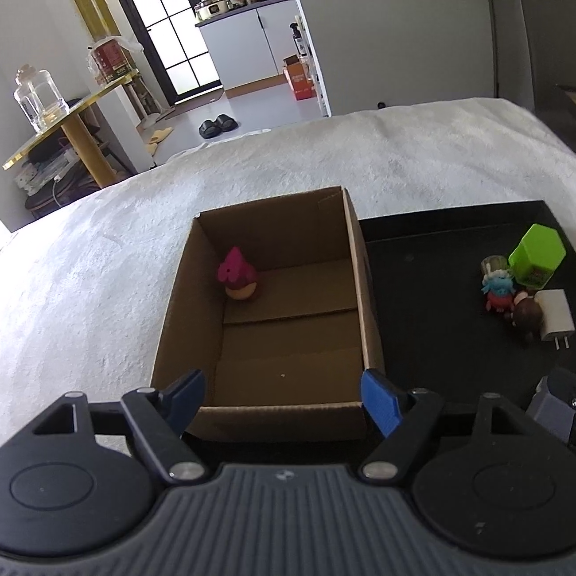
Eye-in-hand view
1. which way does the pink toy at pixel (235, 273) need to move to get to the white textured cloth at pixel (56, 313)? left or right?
left
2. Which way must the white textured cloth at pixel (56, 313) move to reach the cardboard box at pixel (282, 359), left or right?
right
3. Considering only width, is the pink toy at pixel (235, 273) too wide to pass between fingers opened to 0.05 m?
no
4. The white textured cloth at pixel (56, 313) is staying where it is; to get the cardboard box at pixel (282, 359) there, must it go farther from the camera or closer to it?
farther
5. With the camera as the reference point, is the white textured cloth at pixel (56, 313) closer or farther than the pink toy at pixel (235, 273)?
farther
